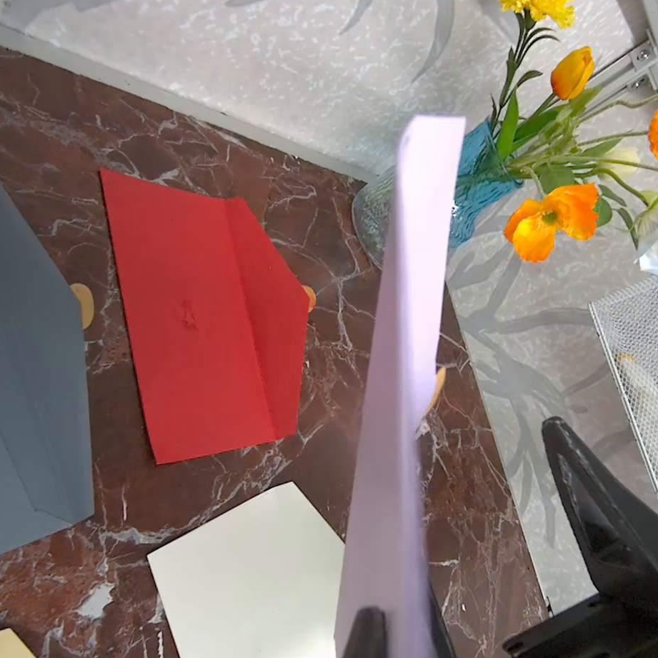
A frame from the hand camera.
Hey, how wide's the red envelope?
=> About 15.1 cm across.
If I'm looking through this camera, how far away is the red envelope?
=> It's 40.6 cm away.
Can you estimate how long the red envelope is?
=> close to 22.0 cm
